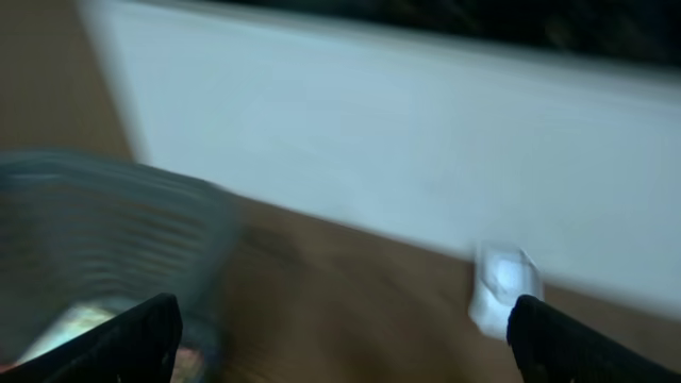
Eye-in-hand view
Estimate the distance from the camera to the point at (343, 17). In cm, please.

54.3

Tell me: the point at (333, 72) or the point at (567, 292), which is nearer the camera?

point at (333, 72)

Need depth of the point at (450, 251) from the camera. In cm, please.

69.2

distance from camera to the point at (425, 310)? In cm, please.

59.3

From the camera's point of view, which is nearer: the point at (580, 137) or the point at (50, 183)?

point at (50, 183)

